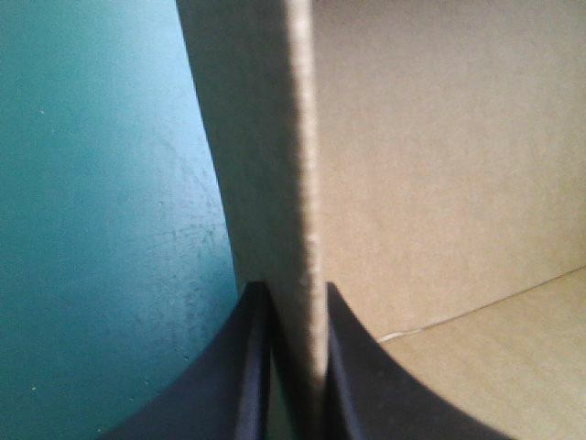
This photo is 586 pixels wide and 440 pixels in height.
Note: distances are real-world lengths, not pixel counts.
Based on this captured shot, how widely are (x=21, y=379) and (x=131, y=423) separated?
28.3 cm

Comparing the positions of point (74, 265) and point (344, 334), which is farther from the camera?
point (74, 265)

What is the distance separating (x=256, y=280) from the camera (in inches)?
4.84

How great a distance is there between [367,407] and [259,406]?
20mm

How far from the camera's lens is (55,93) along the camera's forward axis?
33.3 centimetres

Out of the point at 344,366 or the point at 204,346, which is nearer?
the point at 344,366

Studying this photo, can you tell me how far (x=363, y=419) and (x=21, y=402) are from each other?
0.302 meters

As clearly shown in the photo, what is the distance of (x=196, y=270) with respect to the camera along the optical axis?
0.332 m

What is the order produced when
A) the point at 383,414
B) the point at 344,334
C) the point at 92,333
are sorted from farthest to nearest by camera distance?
the point at 92,333 → the point at 344,334 → the point at 383,414

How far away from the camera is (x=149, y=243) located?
328 millimetres

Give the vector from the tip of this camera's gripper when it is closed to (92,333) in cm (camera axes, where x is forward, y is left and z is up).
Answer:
(18.5, 13.3, -5.9)

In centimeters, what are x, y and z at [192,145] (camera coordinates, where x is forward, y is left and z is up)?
(35.3, 7.5, 4.1)

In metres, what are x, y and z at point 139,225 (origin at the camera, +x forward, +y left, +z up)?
(0.328, 0.108, -0.021)

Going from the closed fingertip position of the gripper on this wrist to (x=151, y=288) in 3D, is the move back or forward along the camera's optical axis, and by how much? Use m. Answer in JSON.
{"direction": "forward", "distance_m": 0.201}

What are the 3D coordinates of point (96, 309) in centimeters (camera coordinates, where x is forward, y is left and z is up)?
(30.9, 13.0, -7.6)

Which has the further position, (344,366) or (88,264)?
(88,264)

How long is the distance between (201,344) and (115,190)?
0.415 ft

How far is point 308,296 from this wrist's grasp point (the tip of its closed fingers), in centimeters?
3.7

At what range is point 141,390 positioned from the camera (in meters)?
0.305

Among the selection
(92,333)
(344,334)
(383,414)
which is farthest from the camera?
(92,333)

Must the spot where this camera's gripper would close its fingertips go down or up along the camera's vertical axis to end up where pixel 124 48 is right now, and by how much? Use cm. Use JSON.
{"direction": "up", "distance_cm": 14.8}

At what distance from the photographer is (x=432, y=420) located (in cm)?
6.1

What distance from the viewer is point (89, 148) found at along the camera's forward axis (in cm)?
33.0

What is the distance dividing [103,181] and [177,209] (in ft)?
0.180

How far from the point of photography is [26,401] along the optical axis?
287 mm

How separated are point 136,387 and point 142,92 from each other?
21.3 cm

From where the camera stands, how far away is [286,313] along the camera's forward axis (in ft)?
0.324
